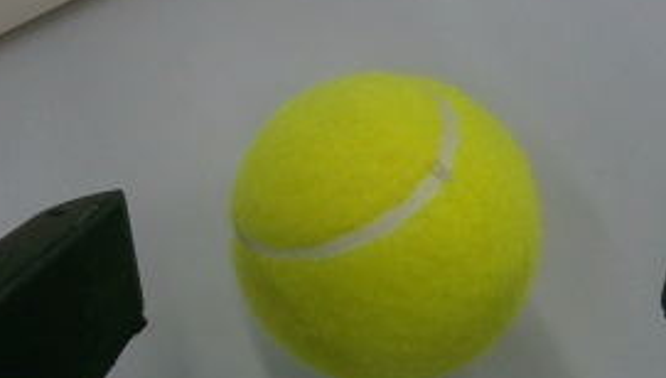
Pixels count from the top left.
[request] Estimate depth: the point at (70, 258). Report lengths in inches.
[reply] Depth: 2.9in.
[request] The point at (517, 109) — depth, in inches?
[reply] Roughly 6.4in.
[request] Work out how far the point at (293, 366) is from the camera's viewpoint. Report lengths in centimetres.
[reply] Around 14.4cm.
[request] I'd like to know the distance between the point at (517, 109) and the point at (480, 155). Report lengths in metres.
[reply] The distance is about 0.076m.
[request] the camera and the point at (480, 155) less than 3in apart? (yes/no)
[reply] No.
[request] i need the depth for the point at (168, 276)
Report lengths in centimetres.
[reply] I'd say 15.3cm.
